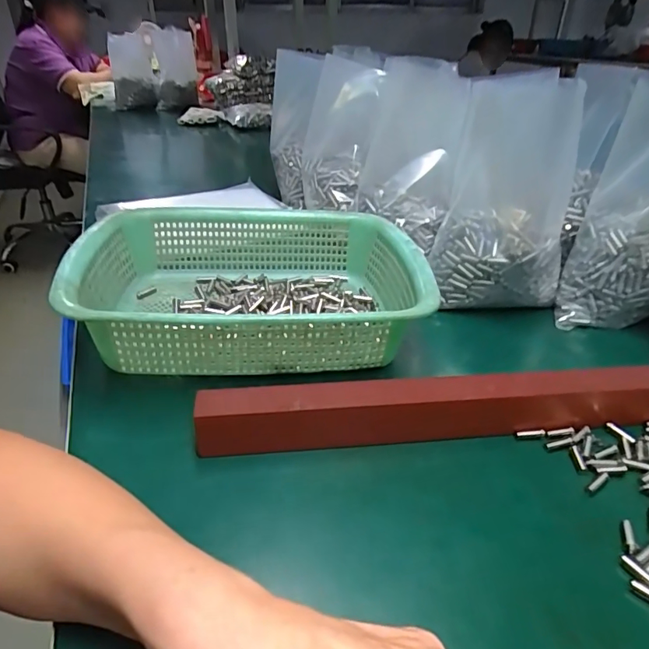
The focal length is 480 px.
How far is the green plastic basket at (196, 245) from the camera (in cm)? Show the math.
Edges: (49, 292), (438, 292)
True span ~ 36.4 cm
Span in pixels = 438 - 49 = 389 px
Distance = focal length * true span / span in pixels = 480 * 36.4 / 389 = 44.9 cm
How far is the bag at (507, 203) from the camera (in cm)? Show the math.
Edges: (522, 74), (487, 306)
True span ~ 24.4 cm
Span in pixels = sqrt((522 - 487)**2 + (306 - 74)**2) = 235 px
Distance = focal length * true span / span in pixels = 480 * 24.4 / 235 = 49.8 cm
